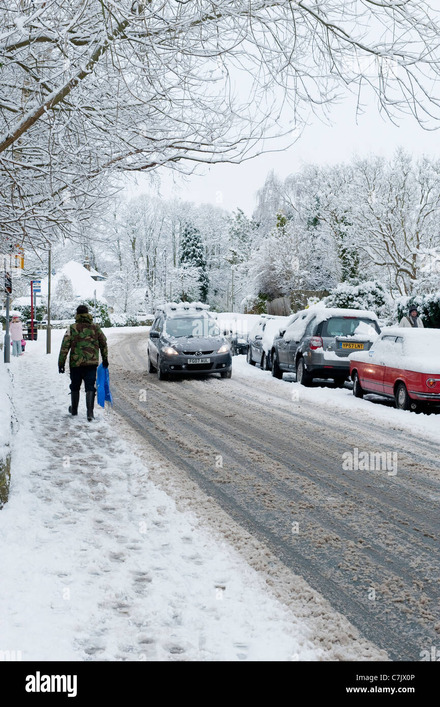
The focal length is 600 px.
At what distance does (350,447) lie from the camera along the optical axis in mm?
8219

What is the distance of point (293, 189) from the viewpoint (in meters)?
54.7

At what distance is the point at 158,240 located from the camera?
79.9 metres

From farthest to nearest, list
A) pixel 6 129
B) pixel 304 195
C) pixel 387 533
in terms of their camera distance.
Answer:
pixel 304 195
pixel 6 129
pixel 387 533

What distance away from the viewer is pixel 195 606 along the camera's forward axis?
3.73m

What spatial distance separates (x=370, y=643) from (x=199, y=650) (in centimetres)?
96

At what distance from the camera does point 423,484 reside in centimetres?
648

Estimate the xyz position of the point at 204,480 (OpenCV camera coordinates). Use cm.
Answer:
(-17, 140, 656)

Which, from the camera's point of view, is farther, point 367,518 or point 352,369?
point 352,369

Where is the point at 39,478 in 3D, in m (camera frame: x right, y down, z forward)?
(-1.94, 1.35, 6.46)

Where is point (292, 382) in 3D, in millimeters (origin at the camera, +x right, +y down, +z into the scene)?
(1973, 793, 16234)

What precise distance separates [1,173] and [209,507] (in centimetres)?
567

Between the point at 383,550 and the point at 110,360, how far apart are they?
18.3 meters

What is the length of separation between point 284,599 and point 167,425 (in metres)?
6.09

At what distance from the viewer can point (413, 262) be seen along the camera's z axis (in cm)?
2808

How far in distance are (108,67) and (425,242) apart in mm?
25599

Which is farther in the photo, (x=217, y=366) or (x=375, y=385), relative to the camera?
(x=217, y=366)

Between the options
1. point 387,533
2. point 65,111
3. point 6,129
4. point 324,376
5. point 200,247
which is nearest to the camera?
point 387,533

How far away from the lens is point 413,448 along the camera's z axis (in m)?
8.19

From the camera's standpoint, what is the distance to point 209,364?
629 inches

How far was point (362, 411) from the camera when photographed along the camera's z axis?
37.5 ft

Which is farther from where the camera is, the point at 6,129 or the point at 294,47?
the point at 6,129

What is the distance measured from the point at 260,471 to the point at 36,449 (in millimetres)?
2962
